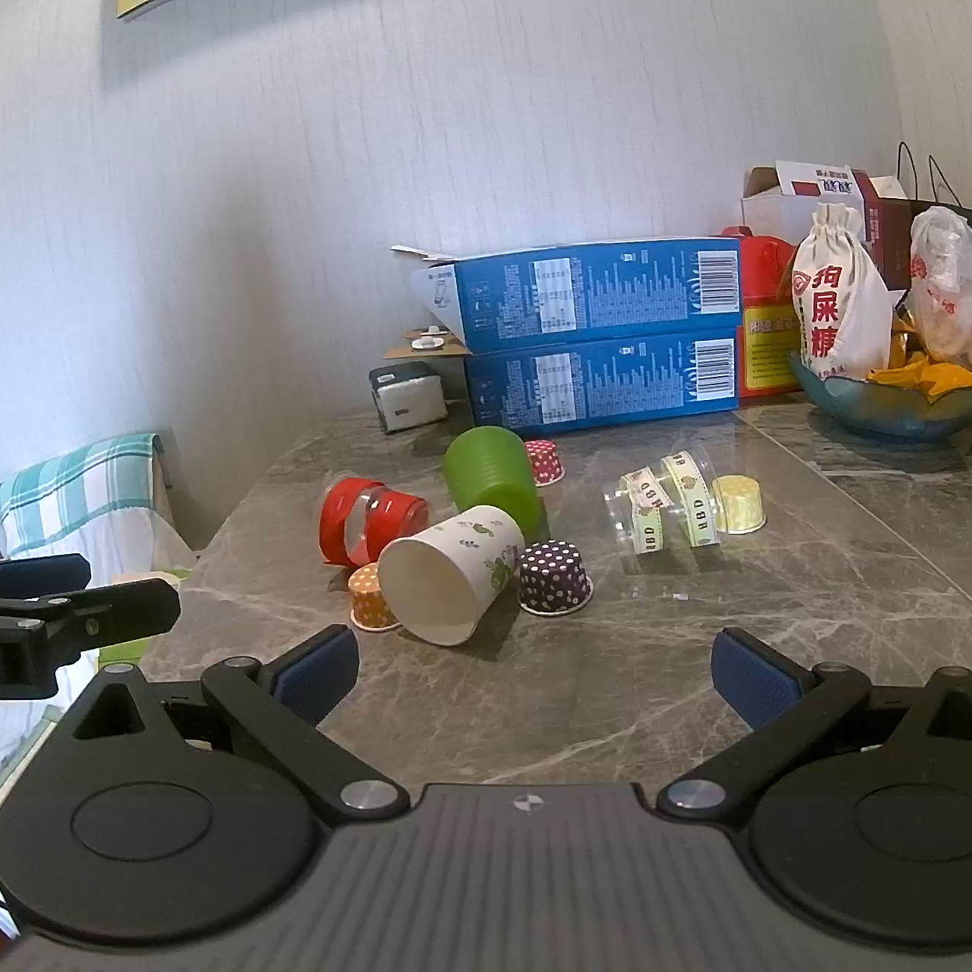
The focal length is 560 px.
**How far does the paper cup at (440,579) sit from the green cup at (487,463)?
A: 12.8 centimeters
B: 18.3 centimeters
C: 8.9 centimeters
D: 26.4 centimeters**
A

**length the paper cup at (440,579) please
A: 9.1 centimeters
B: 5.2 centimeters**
A

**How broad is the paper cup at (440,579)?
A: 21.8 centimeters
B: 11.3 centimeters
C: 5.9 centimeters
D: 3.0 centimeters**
C

